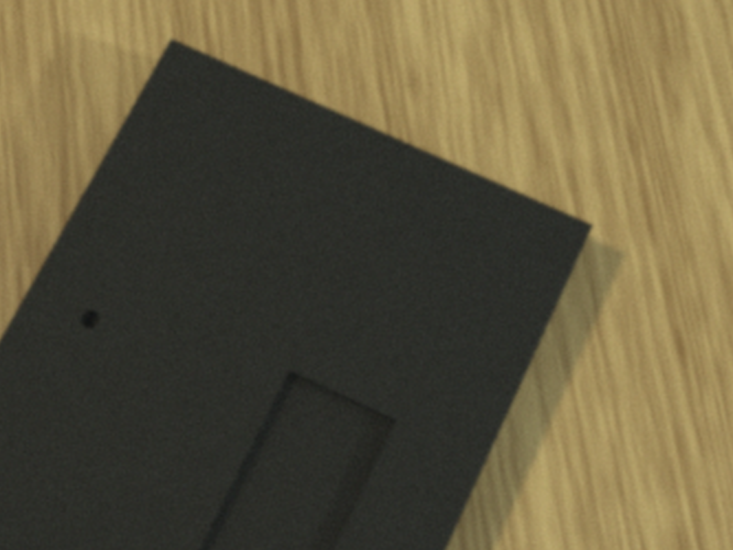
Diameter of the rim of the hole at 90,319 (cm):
0.4 cm
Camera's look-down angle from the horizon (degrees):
73 degrees
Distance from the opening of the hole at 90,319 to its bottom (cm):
0.3 cm
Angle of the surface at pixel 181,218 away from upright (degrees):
90 degrees
